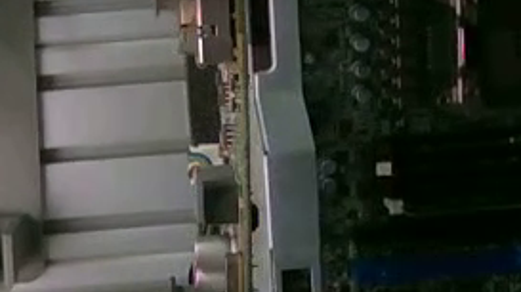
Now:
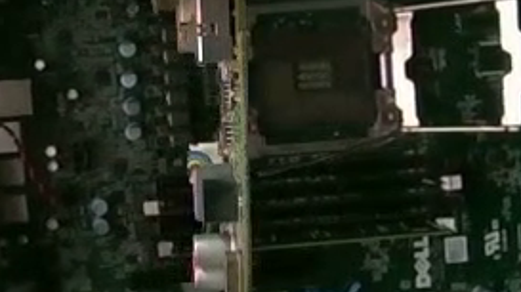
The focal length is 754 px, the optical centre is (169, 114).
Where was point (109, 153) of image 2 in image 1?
[335, 114]
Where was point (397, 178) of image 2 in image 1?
out of view
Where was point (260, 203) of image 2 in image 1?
[478, 162]
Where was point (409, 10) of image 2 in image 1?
out of view
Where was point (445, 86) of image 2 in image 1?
out of view
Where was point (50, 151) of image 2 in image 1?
hidden
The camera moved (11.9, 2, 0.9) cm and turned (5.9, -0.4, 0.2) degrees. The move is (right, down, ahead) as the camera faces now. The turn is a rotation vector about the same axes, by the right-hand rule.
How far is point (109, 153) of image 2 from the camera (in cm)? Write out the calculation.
In image 1: (335, 114)
Lens distortion: small
Corrected for the turn = (335, 114) rotated by (-5.9, 0.4, -0.2) degrees = (342, 191)
Shift in x = 342 - 109 = 233 px
Pixels from centre = 342 - 169 = 173 px
Depth = (focal length * move right - pixels from centre * move ahead) / shift = (754 * 11.9 - 173 * 0.9) / 233 = (8972.6 - 155.7) / 233 = 8816.9 / 233 = 37.8 cm
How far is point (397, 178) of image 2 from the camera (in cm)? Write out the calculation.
In image 1: out of view, so can't triangulate
Depth ≈ 37.9 cm
